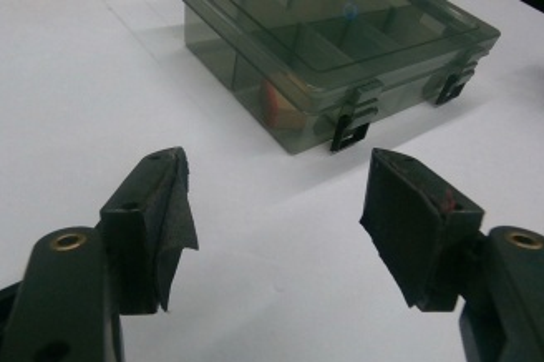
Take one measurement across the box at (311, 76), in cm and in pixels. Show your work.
True size ≈ 18.3 cm
Endpoints: (218, 76), (470, 76)
Apparent size = 470 - 218 = 252 px
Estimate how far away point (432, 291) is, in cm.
8.5
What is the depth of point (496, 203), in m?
0.224
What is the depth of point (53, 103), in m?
0.199
